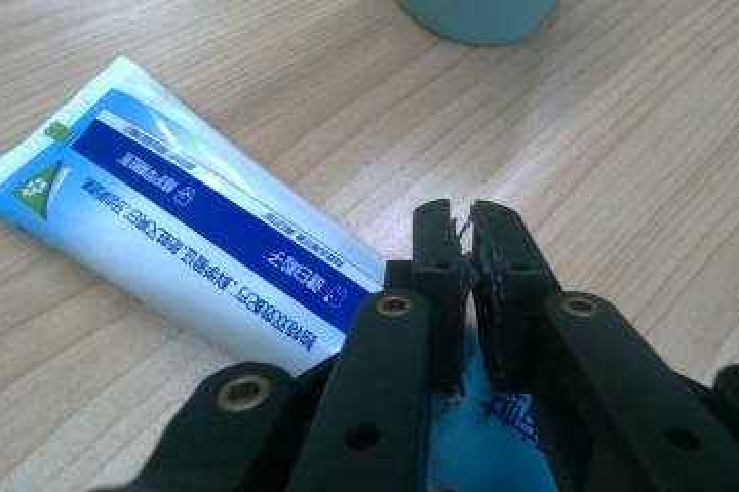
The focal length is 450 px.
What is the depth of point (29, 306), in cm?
11.9
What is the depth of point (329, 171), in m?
0.14
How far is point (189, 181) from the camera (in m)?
0.11
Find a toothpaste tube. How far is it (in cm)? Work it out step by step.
Position in the image: (130, 185)
Opposite edges: (135, 297), (245, 156)
Span in pixels = √((245 - 135)² + (297 - 156)²) = 179 px
Physical span ≈ 4.4 cm
Distance from the camera = focal length · physical span / span in pixels = 450 · 4.4 / 179 = 11.1 cm
